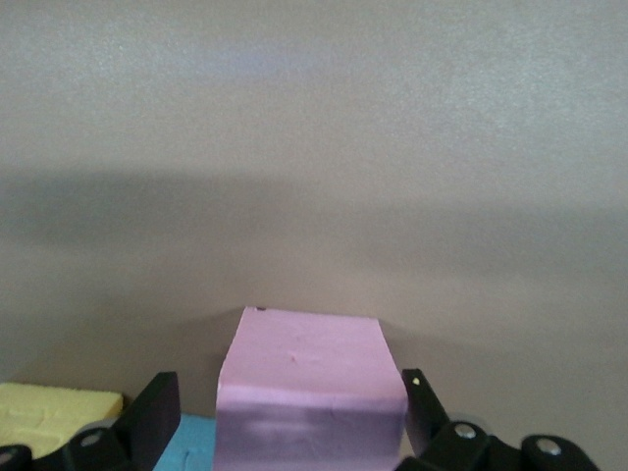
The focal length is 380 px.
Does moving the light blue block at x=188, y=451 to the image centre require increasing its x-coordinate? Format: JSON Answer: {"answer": "yes"}
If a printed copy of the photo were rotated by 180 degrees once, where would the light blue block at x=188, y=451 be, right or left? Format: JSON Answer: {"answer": "right"}
